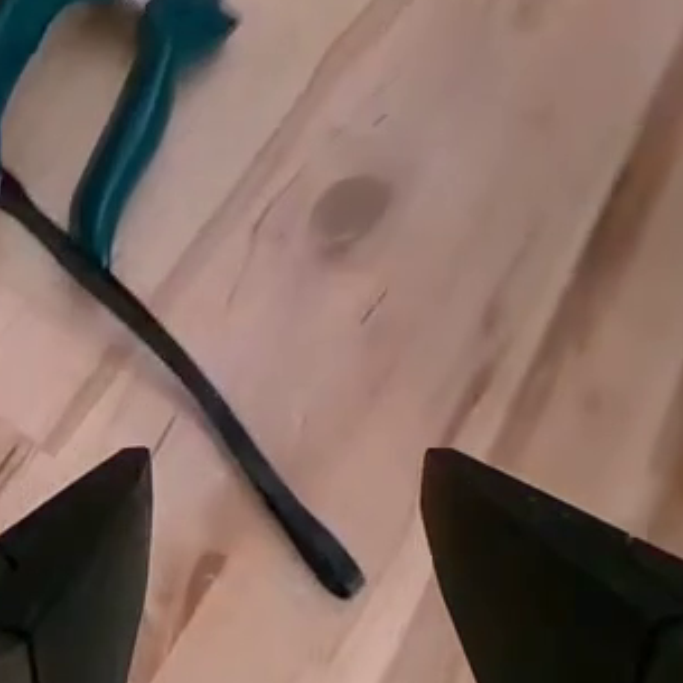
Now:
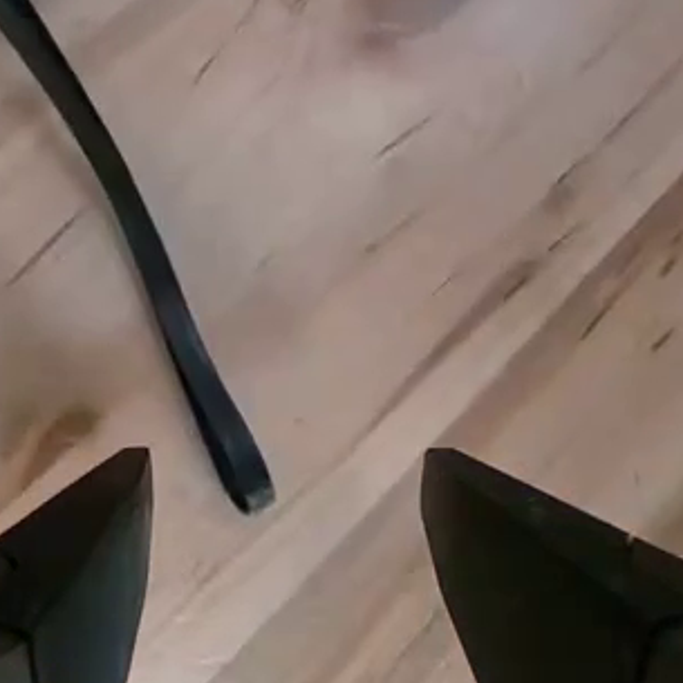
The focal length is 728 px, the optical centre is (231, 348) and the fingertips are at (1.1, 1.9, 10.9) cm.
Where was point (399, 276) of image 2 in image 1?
[398, 404]
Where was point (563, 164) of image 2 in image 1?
[484, 299]
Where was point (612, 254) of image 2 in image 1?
[538, 350]
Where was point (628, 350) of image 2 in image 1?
[572, 414]
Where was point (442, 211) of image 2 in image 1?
[413, 352]
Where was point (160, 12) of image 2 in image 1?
[193, 265]
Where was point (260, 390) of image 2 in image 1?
[331, 509]
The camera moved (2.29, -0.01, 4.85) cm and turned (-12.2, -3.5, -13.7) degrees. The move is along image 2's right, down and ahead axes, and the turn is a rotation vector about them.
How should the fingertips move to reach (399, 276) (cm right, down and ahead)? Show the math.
In image 1: (398, 404)
Lens distortion: small
Without the rotation = (398, 404) rotated by (12.2, 3.5, 13.7) degrees = (446, 294)
Shift in x = 446 - 399 = 47 px
Pixels from centre = 446 - 231 = 215 px
Depth = (focal length × move right - pixels from centre × move ahead) / shift = (728 × 2.29 - 215 × 4.85) / 47 = (1667.12 - 1042.75) / 47 = 624.37 / 47 = 13.3 cm
Right of the camera = (x - centre x) × depth / focal length = (399 - 231) × 13.3 / 728 = 3.1 cm
Down from the camera = (y - centre y) × depth / focal length = (276 - 348) × 13.3 / 728 = -1.3 cm
From the fingertips = (right, down, depth) - fingertips = (3.1, -1.3, 13.3) - (1.1, 1.9, 10.9) = (2.0, -3.2, 2.4) cm
Is that point where the fingertips would close? no
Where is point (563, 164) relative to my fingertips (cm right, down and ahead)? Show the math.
In image 1: (484, 299)
Lens distortion: small
Without the rotation = (484, 299) rotated by (12.2, 3.5, 13.7) degrees = (567, 208)
Shift in y = 208 - 164 = 44 px
Pixels from centre = 208 - 348 = -140 px
Depth = (focal length × move down - pixels from centre × move ahead) / shift = (728 × (-0.01) - (-140) × 4.85) / 44 = (-7.28 - (-679)) / 44 = 671.72 / 44 = 15.3 cm
Right of the camera = (x - centre x) × depth / focal length = (563 - 231) × 15.3 / 728 = 7.0 cm
Down from the camera = (y - centre y) × depth / focal length = (164 - 348) × 15.3 / 728 = -3.9 cm
From the fingertips = (right, down, depth) - fingertips = (7.0, -3.9, 15.3) - (1.1, 1.9, 10.9) = (5.9, -5.8, 4.4) cm
Is that point where the fingertips would close? no
